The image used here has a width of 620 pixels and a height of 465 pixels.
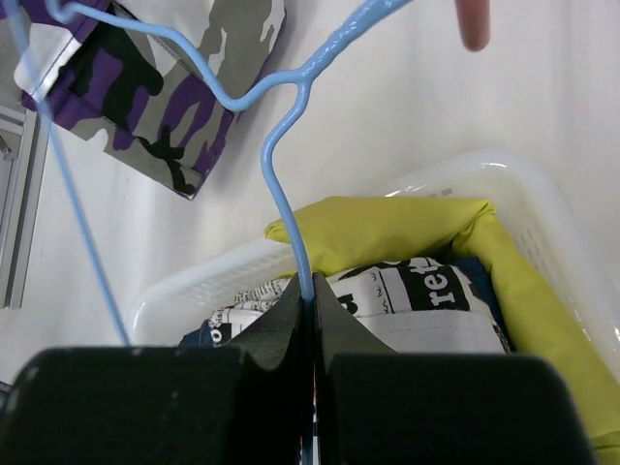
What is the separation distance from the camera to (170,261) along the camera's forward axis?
0.472 meters

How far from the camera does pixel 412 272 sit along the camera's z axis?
0.649 ft

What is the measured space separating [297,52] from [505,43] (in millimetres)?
220

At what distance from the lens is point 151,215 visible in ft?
1.654

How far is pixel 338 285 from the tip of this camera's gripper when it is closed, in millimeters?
60

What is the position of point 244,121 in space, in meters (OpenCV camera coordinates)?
(-0.084, -0.137, 0.456)

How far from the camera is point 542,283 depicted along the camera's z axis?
8.21 inches

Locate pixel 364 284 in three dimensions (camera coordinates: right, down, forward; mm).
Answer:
(26, 26, 199)

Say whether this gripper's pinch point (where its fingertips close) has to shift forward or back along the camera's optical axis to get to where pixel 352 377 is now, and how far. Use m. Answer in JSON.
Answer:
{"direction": "back", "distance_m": 0.116}

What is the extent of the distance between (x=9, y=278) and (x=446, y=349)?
71.1 centimetres

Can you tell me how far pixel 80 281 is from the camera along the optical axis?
1.806 feet

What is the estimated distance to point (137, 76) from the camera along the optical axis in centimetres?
27.8

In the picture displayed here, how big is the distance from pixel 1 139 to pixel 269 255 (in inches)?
23.53

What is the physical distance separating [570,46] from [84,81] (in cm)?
37.5

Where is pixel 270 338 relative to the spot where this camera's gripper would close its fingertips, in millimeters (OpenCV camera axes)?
(-8, 6, -66)

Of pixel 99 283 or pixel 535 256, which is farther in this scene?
pixel 99 283

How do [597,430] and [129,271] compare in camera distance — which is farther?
[129,271]

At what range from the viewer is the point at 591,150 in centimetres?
28.9

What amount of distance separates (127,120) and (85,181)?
374mm

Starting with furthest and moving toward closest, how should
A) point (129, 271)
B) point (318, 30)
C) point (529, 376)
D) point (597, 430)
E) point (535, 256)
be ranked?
point (129, 271), point (318, 30), point (535, 256), point (597, 430), point (529, 376)

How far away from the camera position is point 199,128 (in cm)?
33.6

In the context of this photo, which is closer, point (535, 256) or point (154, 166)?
point (535, 256)

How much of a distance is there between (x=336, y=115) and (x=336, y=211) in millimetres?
210

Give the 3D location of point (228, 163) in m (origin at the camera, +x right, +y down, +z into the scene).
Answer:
(-0.104, -0.087, 0.457)

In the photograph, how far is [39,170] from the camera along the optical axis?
650 mm

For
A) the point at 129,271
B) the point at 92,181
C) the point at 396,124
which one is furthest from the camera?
the point at 92,181

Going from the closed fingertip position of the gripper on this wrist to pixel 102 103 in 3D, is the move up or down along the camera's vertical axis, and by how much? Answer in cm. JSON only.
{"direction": "up", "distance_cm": 11.1}
